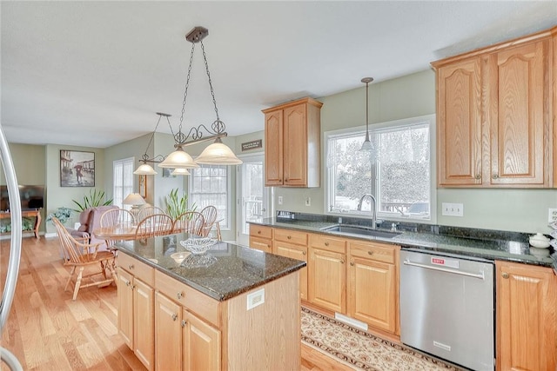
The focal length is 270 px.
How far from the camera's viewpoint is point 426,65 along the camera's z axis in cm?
261

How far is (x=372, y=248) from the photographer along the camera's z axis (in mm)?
2441

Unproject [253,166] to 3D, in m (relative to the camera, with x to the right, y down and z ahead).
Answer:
(-0.51, -0.40, 5.67)

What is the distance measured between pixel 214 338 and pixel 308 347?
1.29 metres

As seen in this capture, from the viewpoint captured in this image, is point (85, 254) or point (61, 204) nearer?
point (85, 254)

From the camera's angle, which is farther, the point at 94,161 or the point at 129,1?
the point at 94,161

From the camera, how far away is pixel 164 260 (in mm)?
1809

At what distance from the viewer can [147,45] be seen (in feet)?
7.27

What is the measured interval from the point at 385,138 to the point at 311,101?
1002 millimetres

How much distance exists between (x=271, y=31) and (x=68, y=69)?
6.73ft

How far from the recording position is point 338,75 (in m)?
2.83

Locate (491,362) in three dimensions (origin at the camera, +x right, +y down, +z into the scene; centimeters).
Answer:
(147, 123, 190)

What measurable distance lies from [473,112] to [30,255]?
7318 millimetres

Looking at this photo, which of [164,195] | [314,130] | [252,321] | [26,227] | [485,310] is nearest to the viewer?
[252,321]

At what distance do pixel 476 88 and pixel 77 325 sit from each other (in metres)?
4.16

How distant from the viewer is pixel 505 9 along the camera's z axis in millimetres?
1801

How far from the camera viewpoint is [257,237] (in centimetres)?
345

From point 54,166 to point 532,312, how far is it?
9381 millimetres

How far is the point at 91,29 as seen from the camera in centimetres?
199

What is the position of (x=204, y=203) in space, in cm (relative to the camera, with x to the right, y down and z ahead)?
(-165, 41, 608)

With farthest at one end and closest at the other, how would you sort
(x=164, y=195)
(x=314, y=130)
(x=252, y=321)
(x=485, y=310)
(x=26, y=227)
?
(x=26, y=227), (x=164, y=195), (x=314, y=130), (x=485, y=310), (x=252, y=321)

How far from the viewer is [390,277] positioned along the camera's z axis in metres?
2.35

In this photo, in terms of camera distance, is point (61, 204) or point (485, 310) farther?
point (61, 204)
